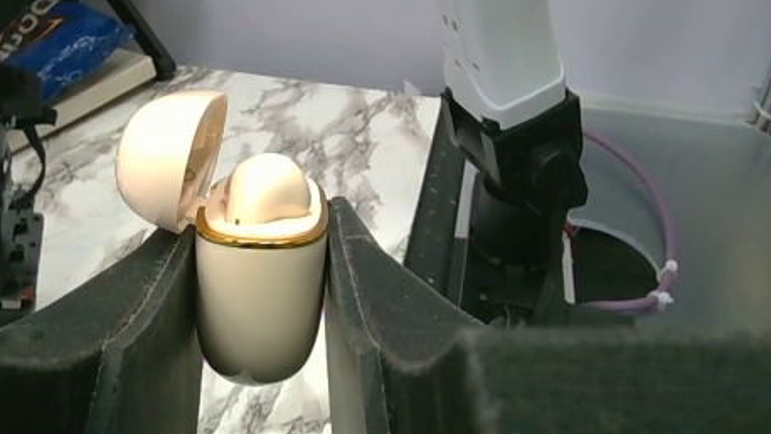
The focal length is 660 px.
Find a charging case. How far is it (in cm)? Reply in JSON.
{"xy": [260, 269], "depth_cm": 10.4}
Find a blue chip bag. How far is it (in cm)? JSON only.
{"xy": [61, 39], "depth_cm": 66.0}
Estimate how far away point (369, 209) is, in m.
0.556
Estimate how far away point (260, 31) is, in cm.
80.8
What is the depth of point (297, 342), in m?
0.108
